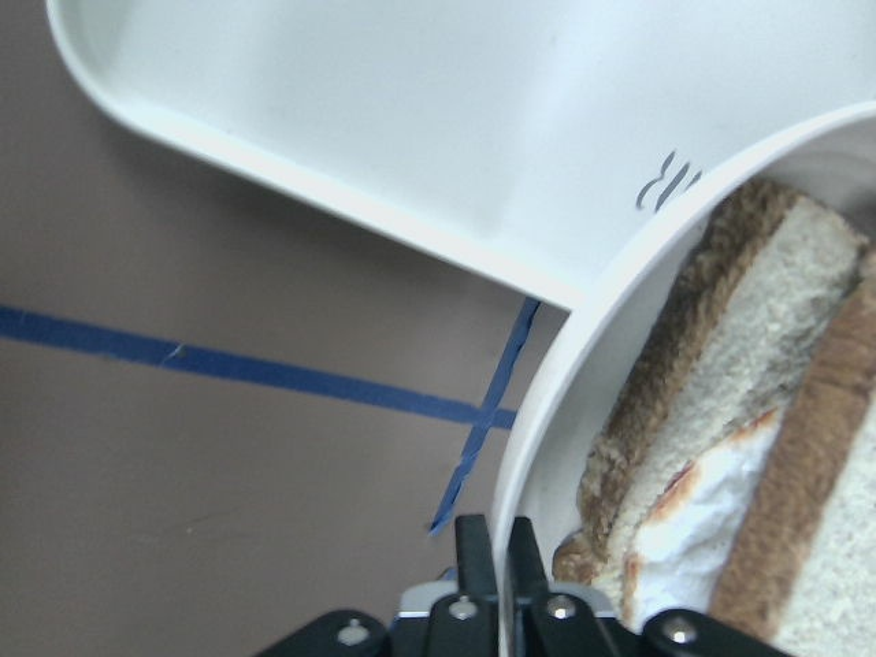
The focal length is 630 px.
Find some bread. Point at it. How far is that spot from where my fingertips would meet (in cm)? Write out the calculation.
Where the fingertips would meet: at (491, 558), depth ≈ 16.0 cm
Bread: at (771, 273), depth ≈ 15.0 cm
Ahead = object depth - fingertip depth = 15.0 - 16.0 = -1.0 cm
Right of the fingertips ≈ 6.5 cm
Down from the fingertips ≈ -7.1 cm
Straight-line distance = sqrt(ahead^2 + right^2 + down^2) = sqrt((-1.0)^2 + 6.5^2 + (-7.1)^2) = 9.7 cm
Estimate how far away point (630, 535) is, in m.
0.17
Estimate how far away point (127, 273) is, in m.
0.21
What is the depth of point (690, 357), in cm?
15.3
